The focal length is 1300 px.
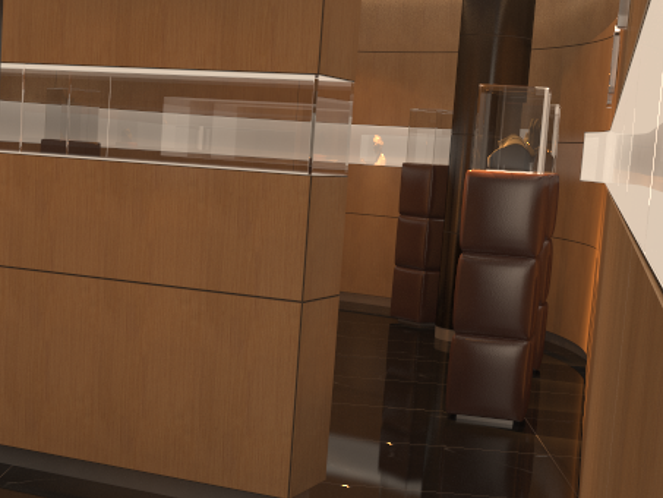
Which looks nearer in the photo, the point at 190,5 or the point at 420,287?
the point at 190,5

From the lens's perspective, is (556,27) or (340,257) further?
(556,27)

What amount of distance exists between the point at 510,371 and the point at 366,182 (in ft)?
19.8

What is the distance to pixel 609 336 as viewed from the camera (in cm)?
278

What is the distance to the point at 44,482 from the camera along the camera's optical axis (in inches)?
224

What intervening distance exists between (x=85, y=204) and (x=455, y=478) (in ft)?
7.45

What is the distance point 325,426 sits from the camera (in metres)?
5.68

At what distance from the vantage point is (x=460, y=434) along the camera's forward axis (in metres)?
7.45

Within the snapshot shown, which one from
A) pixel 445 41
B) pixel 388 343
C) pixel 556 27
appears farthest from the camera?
pixel 445 41

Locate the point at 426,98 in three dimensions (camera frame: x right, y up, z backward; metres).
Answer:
(0.94, 1.49, -13.18)

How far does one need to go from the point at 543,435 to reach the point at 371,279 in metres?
6.09

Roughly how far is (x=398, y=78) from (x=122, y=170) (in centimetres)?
804

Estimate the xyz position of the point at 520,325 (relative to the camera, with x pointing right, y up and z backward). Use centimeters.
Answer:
(111, -46, -774)

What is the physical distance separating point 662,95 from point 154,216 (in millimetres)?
4200

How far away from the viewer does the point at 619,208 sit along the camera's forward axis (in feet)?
10.9

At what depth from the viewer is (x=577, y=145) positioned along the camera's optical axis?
11.3 m

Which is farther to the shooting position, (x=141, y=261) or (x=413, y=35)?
(x=413, y=35)

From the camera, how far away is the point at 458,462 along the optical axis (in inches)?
266

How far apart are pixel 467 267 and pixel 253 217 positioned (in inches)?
105

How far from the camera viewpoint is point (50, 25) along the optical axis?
5707 millimetres

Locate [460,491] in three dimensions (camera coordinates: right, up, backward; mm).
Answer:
(608, -1147, -6145)

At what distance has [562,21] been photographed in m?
11.7

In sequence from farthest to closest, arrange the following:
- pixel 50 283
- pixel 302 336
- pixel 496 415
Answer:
pixel 496 415 → pixel 50 283 → pixel 302 336
